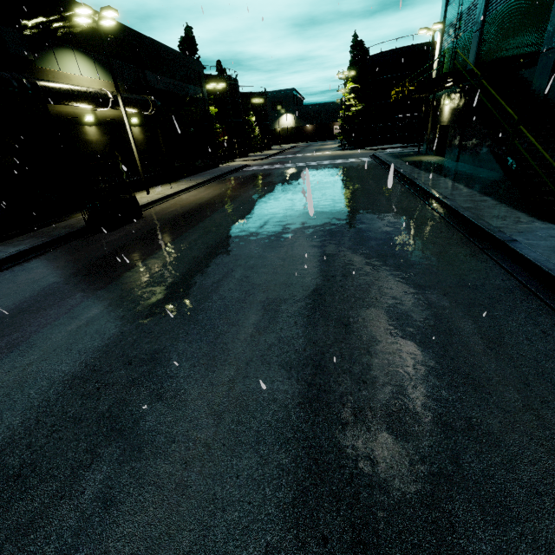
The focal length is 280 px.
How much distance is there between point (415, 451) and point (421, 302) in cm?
311

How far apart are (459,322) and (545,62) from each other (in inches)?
553

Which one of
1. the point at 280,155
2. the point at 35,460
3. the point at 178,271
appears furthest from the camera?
the point at 280,155

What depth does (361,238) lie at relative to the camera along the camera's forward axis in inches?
347

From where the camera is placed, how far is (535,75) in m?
11.9

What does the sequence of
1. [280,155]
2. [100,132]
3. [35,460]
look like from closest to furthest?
1. [35,460]
2. [100,132]
3. [280,155]

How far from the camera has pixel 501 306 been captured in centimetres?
508

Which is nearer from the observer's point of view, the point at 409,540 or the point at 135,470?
the point at 409,540

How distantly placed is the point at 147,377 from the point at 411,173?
18.5 meters

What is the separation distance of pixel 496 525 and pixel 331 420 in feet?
5.36

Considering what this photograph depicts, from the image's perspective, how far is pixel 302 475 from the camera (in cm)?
288

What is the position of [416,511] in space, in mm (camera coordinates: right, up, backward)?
(1270, -2132, -2531)

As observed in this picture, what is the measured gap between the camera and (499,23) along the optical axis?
49.1 feet

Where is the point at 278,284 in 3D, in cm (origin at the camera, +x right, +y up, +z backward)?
(3, -16, -665)

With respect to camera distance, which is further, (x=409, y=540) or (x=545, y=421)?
(x=545, y=421)

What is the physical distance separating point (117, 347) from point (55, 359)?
1.05 meters

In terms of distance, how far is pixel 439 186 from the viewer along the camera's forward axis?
1345 centimetres

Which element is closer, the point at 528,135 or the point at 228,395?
the point at 228,395

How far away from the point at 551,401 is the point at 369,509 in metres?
2.67

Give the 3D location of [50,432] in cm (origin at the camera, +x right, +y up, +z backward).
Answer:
(-296, -202, -362)

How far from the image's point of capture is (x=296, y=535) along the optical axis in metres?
2.46

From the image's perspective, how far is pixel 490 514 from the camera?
2.46 metres

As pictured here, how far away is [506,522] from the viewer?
2.40 m
